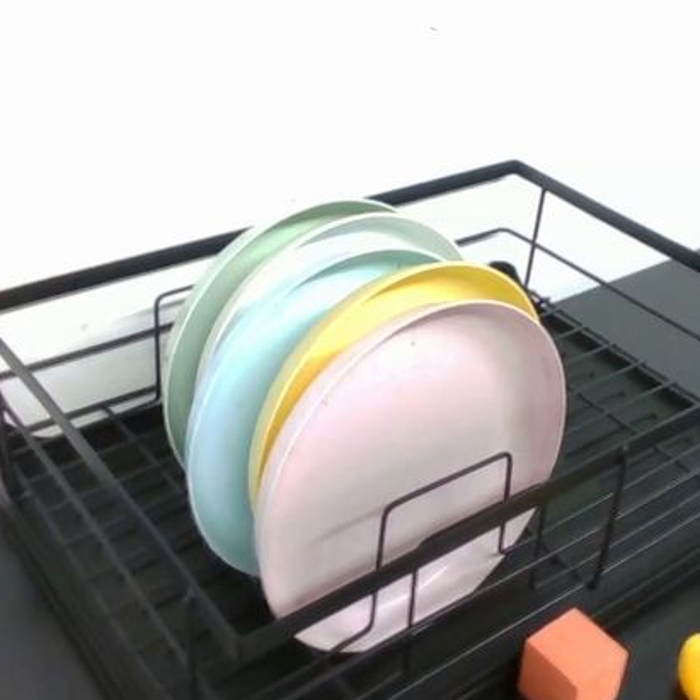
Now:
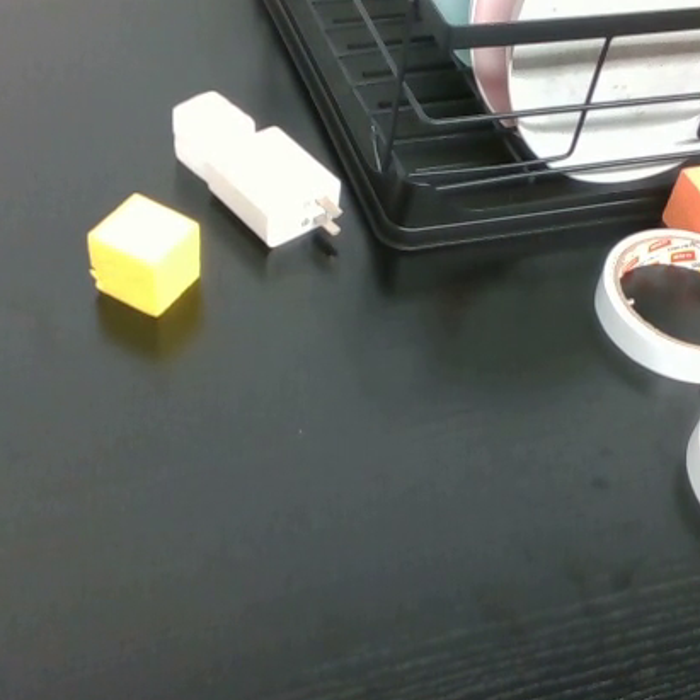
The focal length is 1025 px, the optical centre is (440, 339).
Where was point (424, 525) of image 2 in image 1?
out of view
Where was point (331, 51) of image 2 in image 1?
[100, 604]
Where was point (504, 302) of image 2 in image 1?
out of view
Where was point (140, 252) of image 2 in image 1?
out of view
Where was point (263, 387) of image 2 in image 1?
out of view
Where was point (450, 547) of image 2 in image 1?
out of view
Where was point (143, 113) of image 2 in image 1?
out of view
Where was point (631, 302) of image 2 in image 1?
out of view
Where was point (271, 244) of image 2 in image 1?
out of view
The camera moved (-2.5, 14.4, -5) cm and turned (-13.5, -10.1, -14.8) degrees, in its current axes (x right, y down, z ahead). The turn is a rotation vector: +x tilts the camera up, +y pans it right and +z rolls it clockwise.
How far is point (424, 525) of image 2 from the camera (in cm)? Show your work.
In image 1: out of view, so can't triangulate
Depth by eye ≈ 43.5 cm
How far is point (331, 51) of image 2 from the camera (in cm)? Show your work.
In image 1: (100, 604)
Lens distortion: small
Corrected for the turn = (100, 604) rotated by (13.5, 10.1, 14.8) degrees = (274, 287)
Shift in y = 287 − 51 = 236 px
Pixels from centre = 287 − 339 = -52 px
Depth = (focal length × move down − pixels from centre × move ahead) ÷ shift = (1025 × 14.4 − (-52) × (-5)) ÷ 236 = (14760 − 260) ÷ 236 = 14500 ÷ 236 = 61.4 cm
